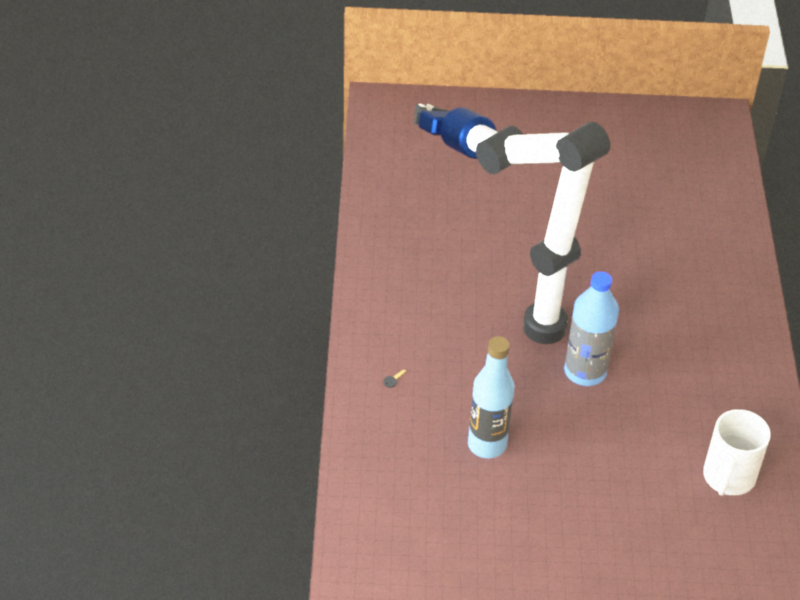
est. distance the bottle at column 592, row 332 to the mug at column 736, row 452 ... 0.29 m.
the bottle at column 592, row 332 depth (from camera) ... 2.52 m.
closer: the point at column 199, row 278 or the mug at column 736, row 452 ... The mug at column 736, row 452.
